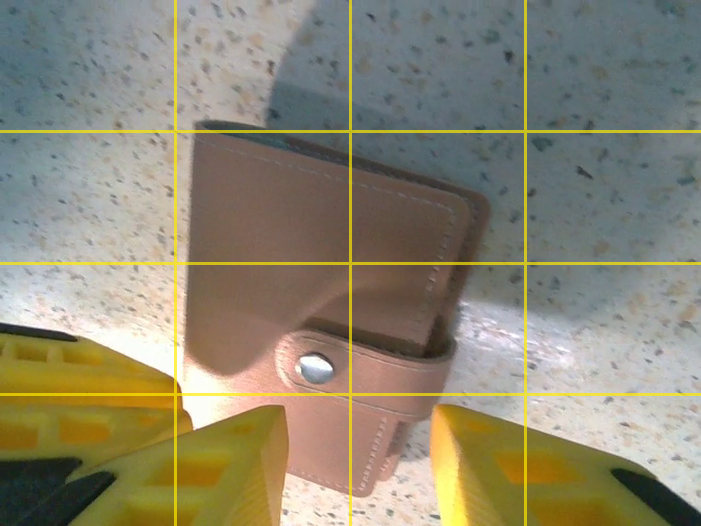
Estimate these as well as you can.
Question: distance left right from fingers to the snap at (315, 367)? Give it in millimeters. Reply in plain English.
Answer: Roughly 11 millimetres left for the snap at (315, 367).

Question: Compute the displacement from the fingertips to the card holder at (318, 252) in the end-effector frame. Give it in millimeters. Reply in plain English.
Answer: Move 10 millimetres left, 28 millimetres up and 29 millimetres forward.

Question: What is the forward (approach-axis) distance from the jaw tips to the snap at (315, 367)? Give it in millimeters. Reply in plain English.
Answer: Roughly 22 millimetres ahead of the tips.

